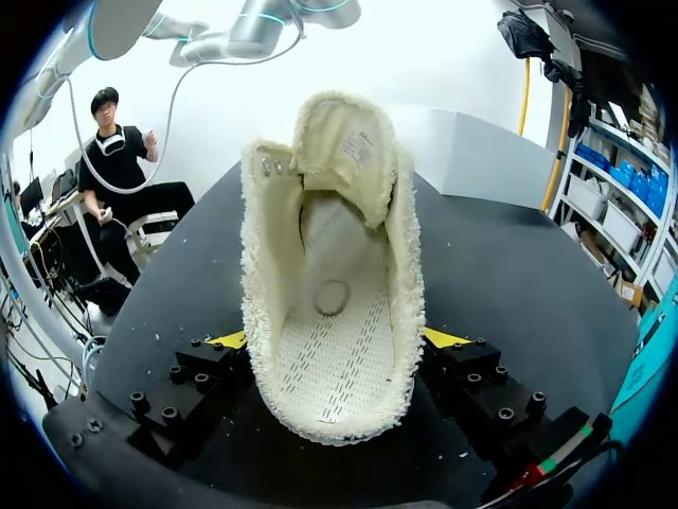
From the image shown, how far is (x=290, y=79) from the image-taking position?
1.009 metres

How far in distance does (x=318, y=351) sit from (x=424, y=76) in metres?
1.630

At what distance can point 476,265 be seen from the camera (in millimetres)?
189

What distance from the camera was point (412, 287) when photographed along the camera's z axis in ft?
0.297

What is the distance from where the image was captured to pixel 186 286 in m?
0.151

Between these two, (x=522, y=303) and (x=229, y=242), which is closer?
(x=522, y=303)

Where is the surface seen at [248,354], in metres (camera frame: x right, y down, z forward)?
(-0.040, 0.044, 0.084)

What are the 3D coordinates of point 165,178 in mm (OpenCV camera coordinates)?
(-1278, -536, 1206)

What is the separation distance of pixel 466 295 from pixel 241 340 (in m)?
0.162

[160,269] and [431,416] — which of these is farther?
[160,269]

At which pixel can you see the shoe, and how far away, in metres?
[333,317], 0.125 metres

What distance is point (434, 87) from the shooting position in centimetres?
109.3

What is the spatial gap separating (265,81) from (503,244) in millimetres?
1420

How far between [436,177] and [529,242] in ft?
0.614

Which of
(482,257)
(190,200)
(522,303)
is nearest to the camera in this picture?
(522,303)

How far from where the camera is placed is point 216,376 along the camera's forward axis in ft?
0.204

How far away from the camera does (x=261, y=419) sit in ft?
0.275

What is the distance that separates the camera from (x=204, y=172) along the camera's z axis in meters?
1.270
